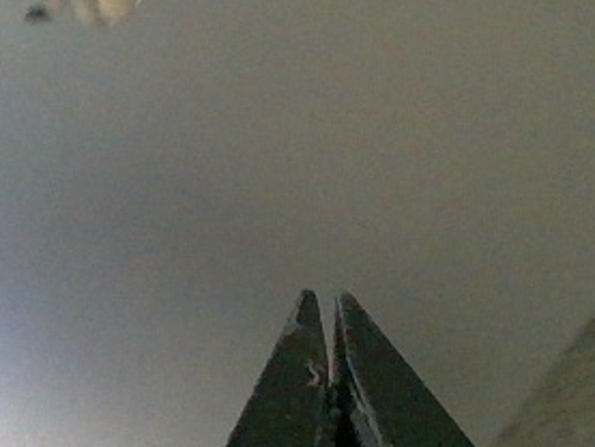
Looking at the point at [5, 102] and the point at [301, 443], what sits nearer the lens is the point at [301, 443].
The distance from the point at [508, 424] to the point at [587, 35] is 10.5 cm.
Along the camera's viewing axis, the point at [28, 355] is 20.6 cm out.
